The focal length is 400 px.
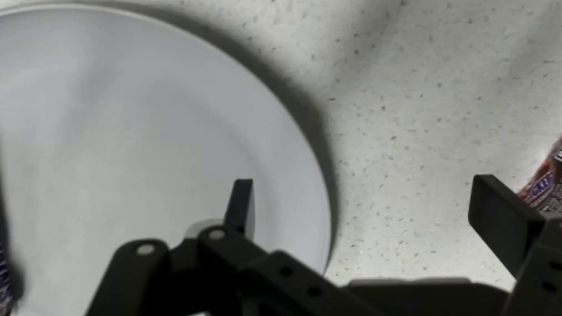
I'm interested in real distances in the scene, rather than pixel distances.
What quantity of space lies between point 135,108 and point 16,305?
172 mm

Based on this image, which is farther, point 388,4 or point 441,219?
point 441,219

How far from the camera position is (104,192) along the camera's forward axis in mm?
246

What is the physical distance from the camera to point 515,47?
0.714 ft

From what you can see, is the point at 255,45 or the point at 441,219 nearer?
the point at 255,45

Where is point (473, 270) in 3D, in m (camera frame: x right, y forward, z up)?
(0.134, 0.282, -0.078)

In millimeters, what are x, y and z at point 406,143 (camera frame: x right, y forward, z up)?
(75, 240, 9)

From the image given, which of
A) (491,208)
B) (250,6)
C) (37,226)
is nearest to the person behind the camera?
(491,208)

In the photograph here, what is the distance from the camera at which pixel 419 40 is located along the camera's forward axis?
0.21 m

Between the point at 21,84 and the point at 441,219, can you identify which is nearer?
the point at 21,84

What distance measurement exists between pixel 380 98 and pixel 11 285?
267 mm

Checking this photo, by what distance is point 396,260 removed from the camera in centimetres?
27.7

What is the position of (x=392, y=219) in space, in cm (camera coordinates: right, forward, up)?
(7.3, 26.3, -4.0)

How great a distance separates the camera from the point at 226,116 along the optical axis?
0.23 m

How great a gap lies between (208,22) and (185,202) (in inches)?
4.28

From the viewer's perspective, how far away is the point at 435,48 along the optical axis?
0.22 m

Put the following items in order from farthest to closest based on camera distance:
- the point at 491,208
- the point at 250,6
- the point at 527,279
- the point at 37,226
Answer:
the point at 37,226, the point at 250,6, the point at 491,208, the point at 527,279

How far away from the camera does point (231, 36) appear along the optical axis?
212 millimetres

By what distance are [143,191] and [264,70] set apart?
104mm

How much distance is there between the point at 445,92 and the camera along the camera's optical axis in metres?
0.23

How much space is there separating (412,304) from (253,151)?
15.8 cm

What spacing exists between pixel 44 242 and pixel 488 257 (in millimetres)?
294

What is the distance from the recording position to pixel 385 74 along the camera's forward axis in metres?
0.22
